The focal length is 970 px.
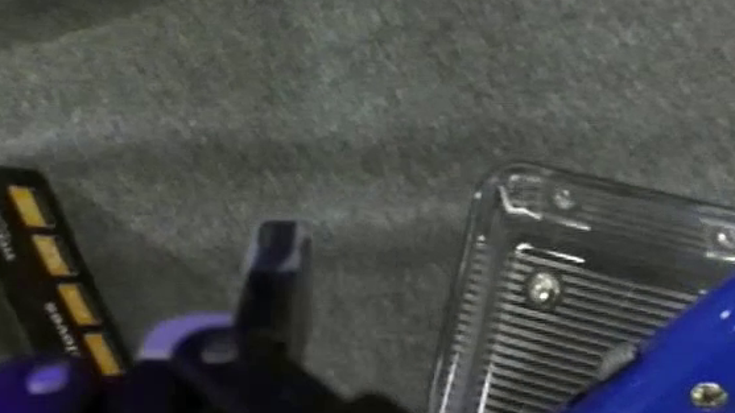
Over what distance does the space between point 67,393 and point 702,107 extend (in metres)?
0.241

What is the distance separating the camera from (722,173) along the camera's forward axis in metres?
0.296

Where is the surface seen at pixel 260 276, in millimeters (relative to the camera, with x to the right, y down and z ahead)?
(-15, 10, 135)

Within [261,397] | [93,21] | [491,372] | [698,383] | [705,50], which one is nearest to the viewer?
[261,397]

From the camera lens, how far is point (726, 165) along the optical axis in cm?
29.6

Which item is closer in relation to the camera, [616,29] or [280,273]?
[280,273]

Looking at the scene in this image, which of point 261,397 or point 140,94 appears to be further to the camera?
point 140,94

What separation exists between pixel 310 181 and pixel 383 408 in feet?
0.707

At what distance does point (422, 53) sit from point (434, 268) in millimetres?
69

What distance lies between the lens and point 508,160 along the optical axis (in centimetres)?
30.3

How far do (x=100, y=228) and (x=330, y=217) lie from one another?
75 mm

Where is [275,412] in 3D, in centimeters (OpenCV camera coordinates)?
(-0.9, 2.1, 10.1)

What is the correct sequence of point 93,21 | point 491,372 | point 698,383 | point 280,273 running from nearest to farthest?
point 280,273
point 698,383
point 491,372
point 93,21

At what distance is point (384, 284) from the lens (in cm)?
30.5

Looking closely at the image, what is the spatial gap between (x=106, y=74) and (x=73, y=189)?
0.039 metres

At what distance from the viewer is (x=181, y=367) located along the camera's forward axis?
0.113 m

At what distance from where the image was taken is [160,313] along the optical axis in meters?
0.311

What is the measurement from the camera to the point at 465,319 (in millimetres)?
272

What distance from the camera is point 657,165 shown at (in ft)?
0.978

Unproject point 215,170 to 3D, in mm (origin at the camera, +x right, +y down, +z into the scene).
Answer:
(-49, -12, 314)

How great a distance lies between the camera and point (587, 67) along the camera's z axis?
0.995 ft

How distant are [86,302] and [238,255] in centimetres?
4.8
